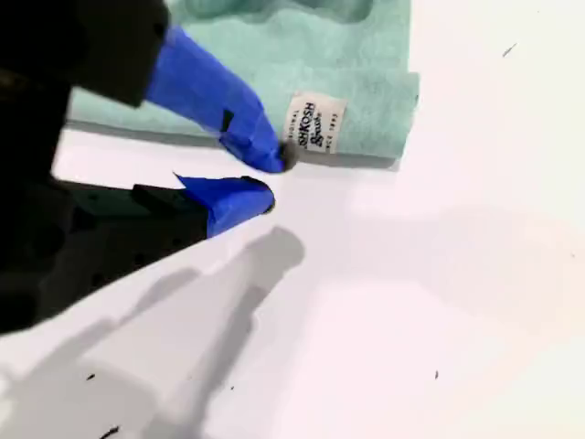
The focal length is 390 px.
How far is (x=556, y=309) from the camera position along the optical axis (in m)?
0.111

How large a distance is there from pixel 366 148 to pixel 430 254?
0.146ft

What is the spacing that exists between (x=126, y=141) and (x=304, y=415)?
0.438ft

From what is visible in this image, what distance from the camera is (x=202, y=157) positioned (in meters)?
0.157

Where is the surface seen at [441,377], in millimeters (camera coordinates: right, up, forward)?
(35, -49, 108)

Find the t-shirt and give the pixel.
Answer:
[311,55]

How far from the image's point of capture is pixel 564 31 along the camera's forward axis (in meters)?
0.154

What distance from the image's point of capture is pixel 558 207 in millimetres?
124

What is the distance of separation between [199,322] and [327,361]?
0.043 m

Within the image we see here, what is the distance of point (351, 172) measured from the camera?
14.3 centimetres

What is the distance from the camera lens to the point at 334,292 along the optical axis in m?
0.125

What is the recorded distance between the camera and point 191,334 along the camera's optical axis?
0.411ft

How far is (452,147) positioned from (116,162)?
0.132 metres

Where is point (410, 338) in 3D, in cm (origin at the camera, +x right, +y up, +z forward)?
(2.8, -4.0, 11.4)

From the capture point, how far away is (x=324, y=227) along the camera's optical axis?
0.444 feet
